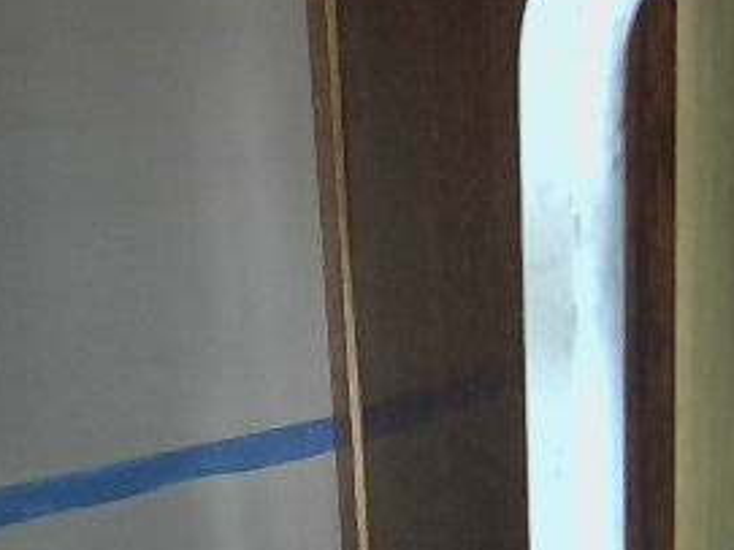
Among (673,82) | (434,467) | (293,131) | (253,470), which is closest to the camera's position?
(673,82)

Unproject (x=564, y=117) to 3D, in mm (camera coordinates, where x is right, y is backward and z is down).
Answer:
(24, -157, -19)

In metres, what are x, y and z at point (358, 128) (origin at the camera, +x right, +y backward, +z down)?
(-0.002, -0.300, -0.035)

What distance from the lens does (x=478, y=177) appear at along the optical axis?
0.833 ft

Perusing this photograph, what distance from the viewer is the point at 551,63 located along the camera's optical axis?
0.510ft

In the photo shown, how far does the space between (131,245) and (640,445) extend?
148 mm

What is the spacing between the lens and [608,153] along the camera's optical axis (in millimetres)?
158

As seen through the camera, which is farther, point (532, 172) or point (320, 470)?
point (320, 470)

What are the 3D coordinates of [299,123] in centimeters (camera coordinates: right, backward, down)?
(-1.7, -32.4, -3.9)

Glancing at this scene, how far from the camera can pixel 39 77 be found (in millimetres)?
290

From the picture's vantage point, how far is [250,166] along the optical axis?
12.64 inches

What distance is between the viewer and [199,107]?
31.0cm

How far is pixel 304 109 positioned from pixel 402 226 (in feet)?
0.168

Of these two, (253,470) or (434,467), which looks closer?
(434,467)

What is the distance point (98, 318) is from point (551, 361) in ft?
0.554

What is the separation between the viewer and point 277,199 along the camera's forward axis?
0.327 meters

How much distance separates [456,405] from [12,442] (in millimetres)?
112

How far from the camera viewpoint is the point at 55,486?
0.322 m

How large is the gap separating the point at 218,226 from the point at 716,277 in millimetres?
162

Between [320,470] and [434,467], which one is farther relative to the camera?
[320,470]

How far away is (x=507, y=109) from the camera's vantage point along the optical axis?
0.784ft

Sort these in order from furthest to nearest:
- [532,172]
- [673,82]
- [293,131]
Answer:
[293,131]
[673,82]
[532,172]
